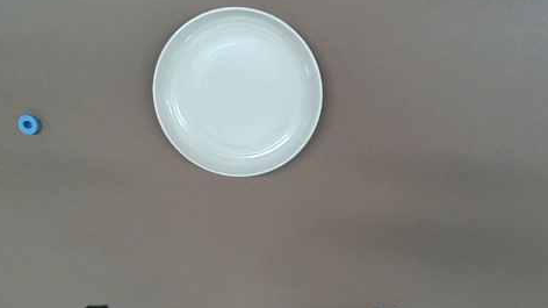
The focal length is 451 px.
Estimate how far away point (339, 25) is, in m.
0.525
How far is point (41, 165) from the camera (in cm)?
58.8
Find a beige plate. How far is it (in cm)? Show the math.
Location: (239, 91)
Edge pixels: (152, 91), (322, 91)
Size in pixels = 322 − 152 = 170 px
Actual size ≈ 20.1 cm
Distance from the camera = focal length × actual size ÷ size in pixels = 451 × 20.1 ÷ 170 = 53.3 cm
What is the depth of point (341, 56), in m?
0.534
